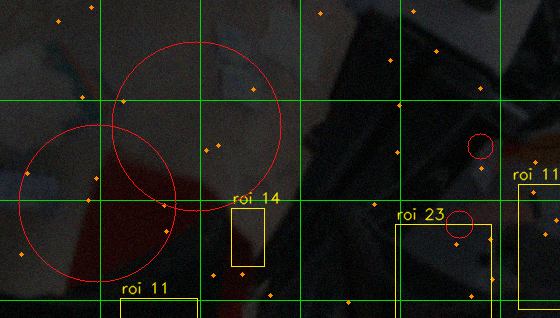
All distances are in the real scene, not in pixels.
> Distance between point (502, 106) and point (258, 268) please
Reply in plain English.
My estimate is 117 mm.
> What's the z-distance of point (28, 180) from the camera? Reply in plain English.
Close to 332 mm.
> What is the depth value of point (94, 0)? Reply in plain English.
Somewhere near 417 mm.
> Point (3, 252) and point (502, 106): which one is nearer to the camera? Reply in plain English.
That's point (502, 106).
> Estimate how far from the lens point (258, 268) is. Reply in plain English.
The camera is 168 mm from point (258, 268).
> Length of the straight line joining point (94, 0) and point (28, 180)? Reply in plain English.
It comes to 199 mm.
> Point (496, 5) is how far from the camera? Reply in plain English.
Estimated at 136 mm.
